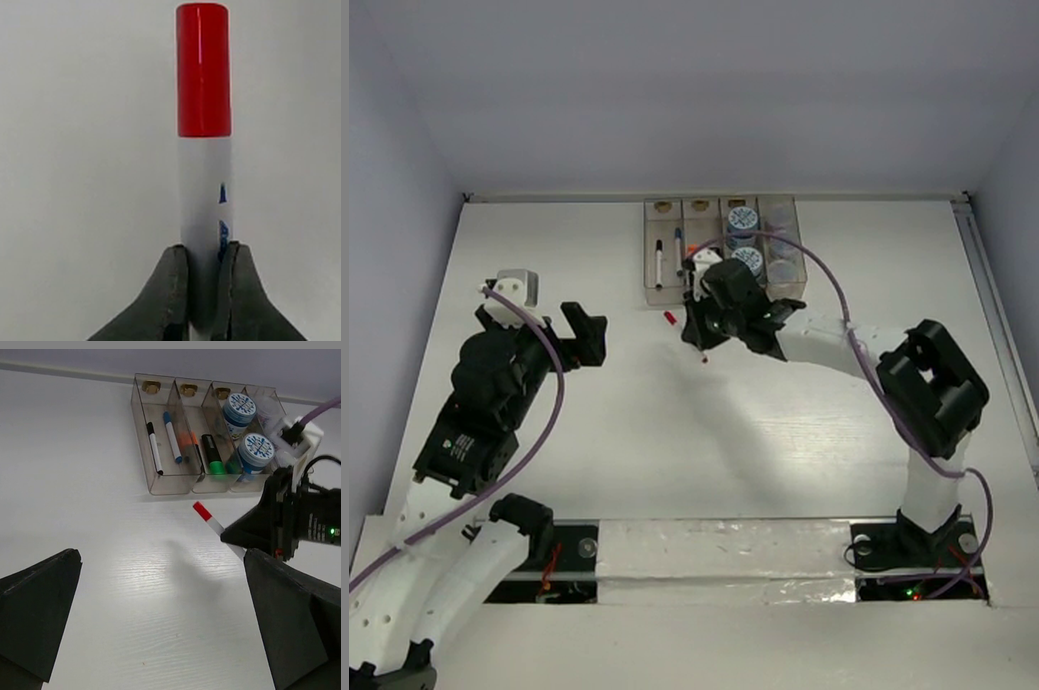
[request] What distance is the red-capped pen at pixel <202, 136> from the camera at? A rough figure will do. Spell it out.
[reply] one hundred forty-two millimetres
[request] From the camera, how far is the point at <243, 153>? A rough figure will do. Spell it out.
[reply] two hundred twenty-two millimetres
[request] Depth reading at the point at <306, 122>? A rough figure will do. Spell it out.
[reply] two hundred fourteen millimetres
[request] Roughly how far is the red-capped pen at pixel <202, 136> from the point at <330, 173> in the actual scene? A rough figure will do. Spell it out.
[reply] eighty-four millimetres
[request] Measure the straight-line distance from the point at <306, 122> to the point at <239, 135>. A rough figure will do. Spell it out.
[reply] twenty-five millimetres
[request] closer to camera: the point at <247, 127> or the point at <0, 131>?
[reply] the point at <247, 127>
[request] how far the point at <243, 153> from the point at <247, 127>
A rough figure will do. Spell it out.
[reply] ten millimetres
